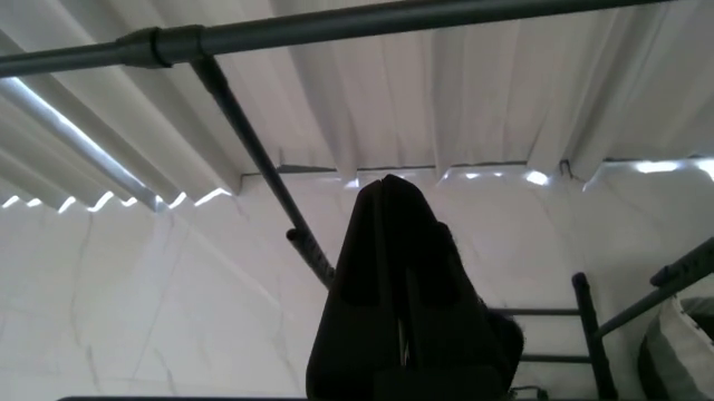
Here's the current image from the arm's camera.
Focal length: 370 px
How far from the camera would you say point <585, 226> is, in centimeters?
132.5 centimeters.
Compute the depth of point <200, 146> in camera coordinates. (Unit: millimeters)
1439 millimeters.
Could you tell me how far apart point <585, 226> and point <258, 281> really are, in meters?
1.267 meters.
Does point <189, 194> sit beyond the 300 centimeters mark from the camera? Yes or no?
No.
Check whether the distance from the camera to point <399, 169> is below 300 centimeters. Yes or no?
Yes.
